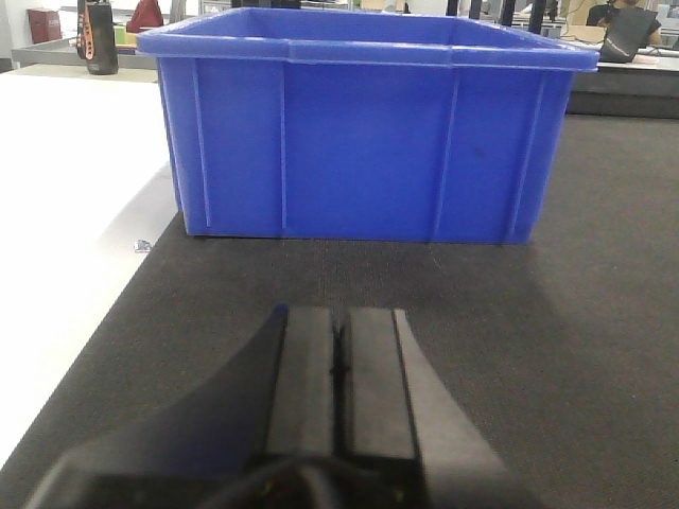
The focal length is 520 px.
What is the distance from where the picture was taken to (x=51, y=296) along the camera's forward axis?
0.44m

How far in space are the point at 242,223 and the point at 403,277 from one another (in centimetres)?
15.0

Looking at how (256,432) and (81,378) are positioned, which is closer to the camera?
(256,432)

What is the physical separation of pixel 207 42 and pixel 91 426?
0.27m

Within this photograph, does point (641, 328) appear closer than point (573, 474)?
No

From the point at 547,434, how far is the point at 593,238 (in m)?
0.28

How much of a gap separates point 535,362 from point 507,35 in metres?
0.36

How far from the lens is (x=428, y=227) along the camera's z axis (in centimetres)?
46.6

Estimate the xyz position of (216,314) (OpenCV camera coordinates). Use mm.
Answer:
(-75, 57, 363)

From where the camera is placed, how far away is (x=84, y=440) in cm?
26.2

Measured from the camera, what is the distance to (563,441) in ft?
0.89

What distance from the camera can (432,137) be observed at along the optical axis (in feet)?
1.40

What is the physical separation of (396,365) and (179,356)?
25.5cm

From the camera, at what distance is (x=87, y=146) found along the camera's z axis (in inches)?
33.83

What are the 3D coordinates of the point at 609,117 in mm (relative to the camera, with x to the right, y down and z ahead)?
(528, -214, 981)

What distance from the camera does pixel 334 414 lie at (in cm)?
7.9

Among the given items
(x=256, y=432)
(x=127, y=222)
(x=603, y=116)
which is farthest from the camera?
(x=603, y=116)

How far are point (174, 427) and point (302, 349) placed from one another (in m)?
0.03

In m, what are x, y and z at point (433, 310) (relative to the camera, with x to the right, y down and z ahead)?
(0.077, 0.056, 0.376)

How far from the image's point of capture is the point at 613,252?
475 mm

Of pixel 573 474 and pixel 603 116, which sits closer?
pixel 573 474

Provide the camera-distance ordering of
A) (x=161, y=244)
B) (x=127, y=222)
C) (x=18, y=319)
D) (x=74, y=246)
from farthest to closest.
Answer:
(x=127, y=222)
(x=74, y=246)
(x=161, y=244)
(x=18, y=319)

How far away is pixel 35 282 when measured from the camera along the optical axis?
1.500ft
